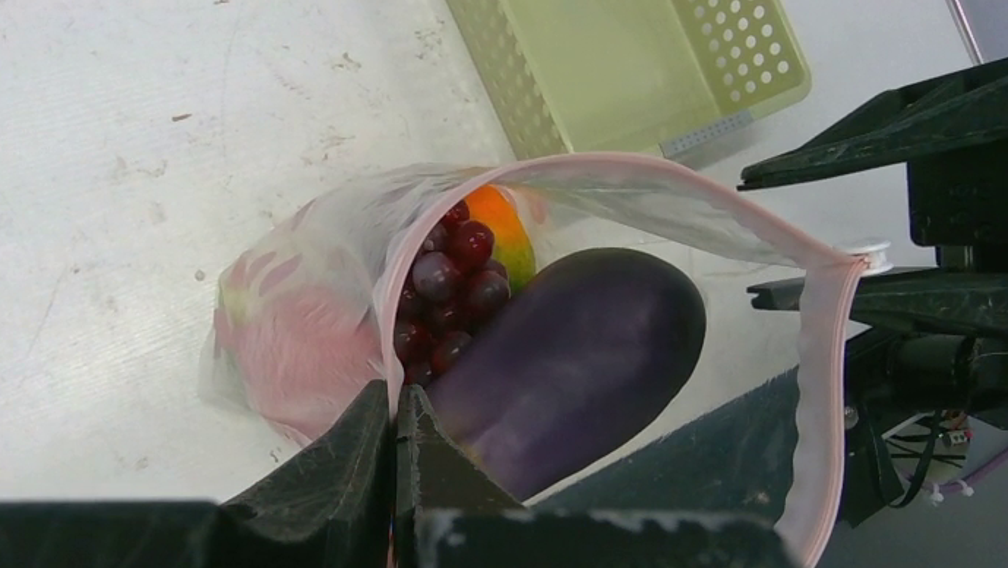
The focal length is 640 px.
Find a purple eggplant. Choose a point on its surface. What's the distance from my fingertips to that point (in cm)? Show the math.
Where the fingertips would meet: at (397, 396), depth ~ 14.9 cm
Purple eggplant: at (566, 375), depth ~ 21.2 cm
Ahead = object depth - fingertip depth = 21.2 - 14.9 = 6.3 cm
Right of the fingertips ~ 5.4 cm
Down from the fingertips ~ 0.0 cm
Distance = sqrt(ahead**2 + right**2 + down**2) = sqrt(6.3**2 + 5.4**2 + 0.0**2) = 8.3 cm
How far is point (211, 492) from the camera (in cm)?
41.1
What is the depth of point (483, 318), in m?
0.250
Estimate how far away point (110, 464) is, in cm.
39.9
